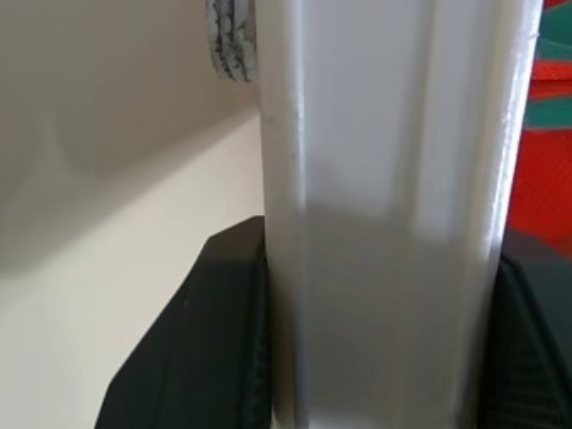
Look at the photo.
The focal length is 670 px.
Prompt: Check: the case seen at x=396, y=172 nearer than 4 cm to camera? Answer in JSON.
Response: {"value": false}

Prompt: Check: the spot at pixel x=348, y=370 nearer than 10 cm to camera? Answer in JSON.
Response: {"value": true}

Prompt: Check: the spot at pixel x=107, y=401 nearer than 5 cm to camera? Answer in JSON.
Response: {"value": false}

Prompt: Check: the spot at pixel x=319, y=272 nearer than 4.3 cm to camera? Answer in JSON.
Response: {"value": false}

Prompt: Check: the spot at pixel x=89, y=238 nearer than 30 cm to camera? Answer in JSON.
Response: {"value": true}

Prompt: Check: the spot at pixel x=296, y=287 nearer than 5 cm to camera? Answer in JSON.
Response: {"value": false}

